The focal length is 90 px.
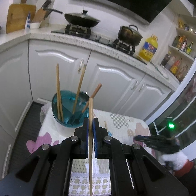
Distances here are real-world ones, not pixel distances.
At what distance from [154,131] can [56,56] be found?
1.245 metres

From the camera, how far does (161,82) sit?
2.282 ft

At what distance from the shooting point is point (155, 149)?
0.211 meters

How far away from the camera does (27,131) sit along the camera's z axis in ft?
2.085

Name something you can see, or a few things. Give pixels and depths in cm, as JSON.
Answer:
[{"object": "L-shaped speckled bench", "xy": [76, 40], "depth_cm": 45.6}]

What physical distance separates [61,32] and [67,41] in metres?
0.133

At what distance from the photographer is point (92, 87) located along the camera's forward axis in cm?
73.1

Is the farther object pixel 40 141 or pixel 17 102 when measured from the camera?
pixel 17 102

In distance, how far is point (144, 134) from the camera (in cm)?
47.5

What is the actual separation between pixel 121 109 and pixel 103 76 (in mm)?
440

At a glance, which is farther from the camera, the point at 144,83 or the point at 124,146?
the point at 144,83

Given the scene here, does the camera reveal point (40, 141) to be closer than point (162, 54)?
Yes

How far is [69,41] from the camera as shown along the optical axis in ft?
1.488

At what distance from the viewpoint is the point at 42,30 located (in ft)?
1.520

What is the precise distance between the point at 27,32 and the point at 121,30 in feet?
2.442

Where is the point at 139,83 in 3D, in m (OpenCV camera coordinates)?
(0.349, -0.118, 0.711)

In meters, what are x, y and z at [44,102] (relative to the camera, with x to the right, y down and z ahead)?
(-0.550, 0.052, 0.841)

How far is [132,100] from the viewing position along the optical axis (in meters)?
0.843
